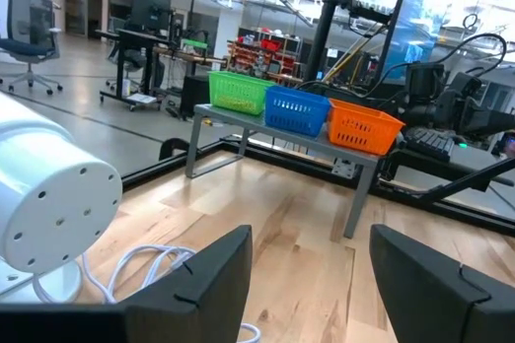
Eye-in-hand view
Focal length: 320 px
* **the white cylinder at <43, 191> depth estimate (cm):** 20.0
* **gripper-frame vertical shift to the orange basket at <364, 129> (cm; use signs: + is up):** -4.1
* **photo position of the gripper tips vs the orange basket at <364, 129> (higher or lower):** lower
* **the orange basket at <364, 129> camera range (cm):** 50.2
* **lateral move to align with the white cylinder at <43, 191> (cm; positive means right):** -16.3
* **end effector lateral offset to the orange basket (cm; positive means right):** 11.4
